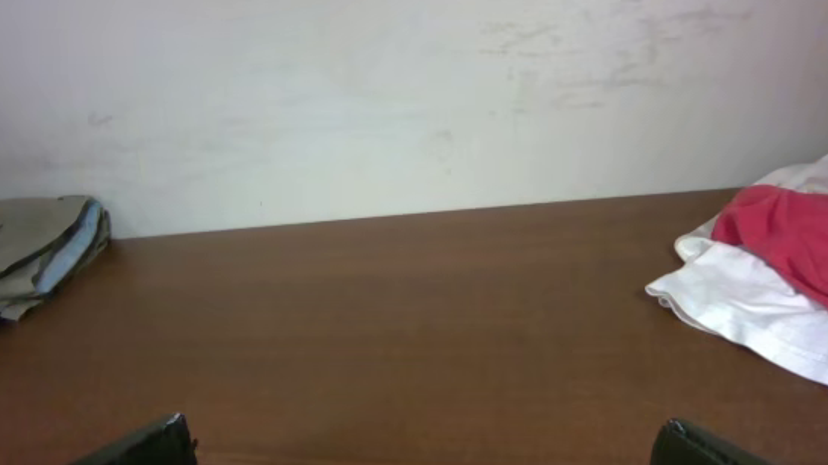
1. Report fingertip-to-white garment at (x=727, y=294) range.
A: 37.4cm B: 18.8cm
A
